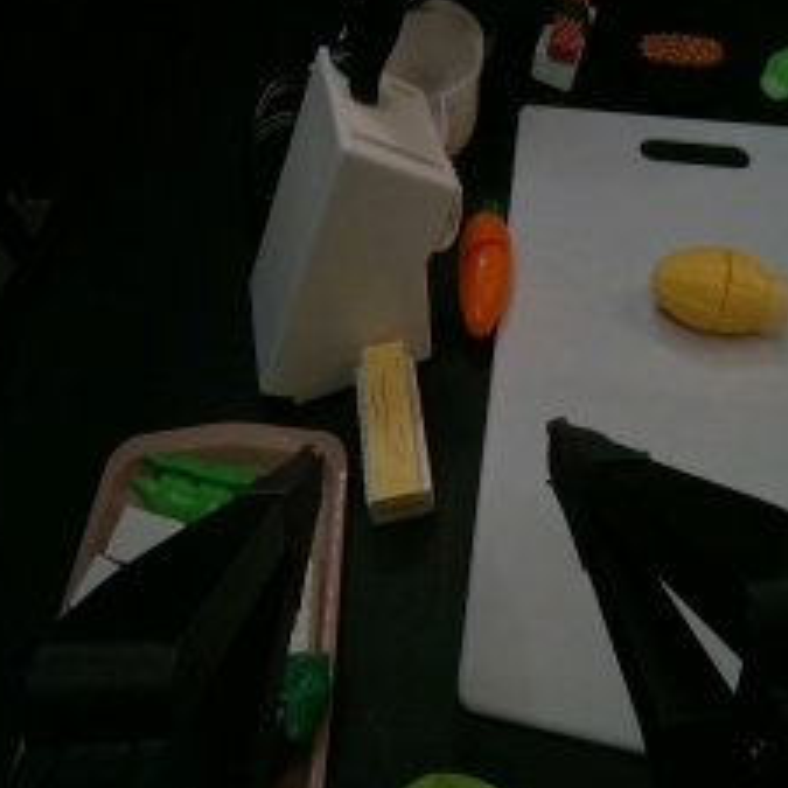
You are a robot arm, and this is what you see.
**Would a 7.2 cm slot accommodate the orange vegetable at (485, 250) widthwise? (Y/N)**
Y.

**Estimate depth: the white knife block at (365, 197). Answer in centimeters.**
About 26 cm.

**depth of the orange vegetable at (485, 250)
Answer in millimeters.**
About 352 mm.

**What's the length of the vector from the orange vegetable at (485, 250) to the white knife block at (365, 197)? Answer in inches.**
About 4 in.

